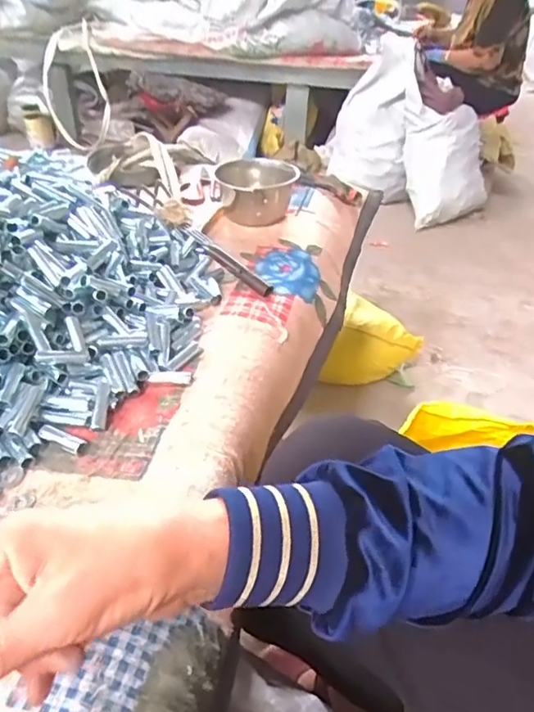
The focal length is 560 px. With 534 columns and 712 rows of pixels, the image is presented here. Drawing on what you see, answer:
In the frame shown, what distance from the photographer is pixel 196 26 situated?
2426 millimetres

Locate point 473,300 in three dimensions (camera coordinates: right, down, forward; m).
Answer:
(0.639, -0.171, 1.716)

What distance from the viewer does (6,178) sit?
1.863ft

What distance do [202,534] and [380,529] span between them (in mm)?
88

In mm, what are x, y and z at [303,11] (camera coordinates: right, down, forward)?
(142, -1339, 2160)

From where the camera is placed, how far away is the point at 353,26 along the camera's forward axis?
90.48 inches

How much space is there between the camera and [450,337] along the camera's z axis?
63.66 inches

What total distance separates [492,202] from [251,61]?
1.181 metres

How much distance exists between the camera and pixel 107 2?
2.453 meters

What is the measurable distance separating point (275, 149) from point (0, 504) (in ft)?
6.654

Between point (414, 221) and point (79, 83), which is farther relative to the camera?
point (79, 83)

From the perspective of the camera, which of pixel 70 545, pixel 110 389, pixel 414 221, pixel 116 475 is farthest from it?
pixel 414 221

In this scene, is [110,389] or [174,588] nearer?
[174,588]

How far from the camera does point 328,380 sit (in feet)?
4.405

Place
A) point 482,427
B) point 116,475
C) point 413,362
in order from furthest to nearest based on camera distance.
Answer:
point 413,362
point 482,427
point 116,475

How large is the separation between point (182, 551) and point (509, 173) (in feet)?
8.867

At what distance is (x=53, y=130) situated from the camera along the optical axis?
2503 mm

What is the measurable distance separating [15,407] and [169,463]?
0.475ft

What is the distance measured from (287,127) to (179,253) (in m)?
1.715

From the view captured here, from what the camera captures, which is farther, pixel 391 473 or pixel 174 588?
pixel 391 473

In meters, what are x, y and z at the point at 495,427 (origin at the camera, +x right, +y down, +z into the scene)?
(0.276, 0.086, 0.669)

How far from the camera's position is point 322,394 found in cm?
135.2

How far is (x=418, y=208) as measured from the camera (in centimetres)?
216.6
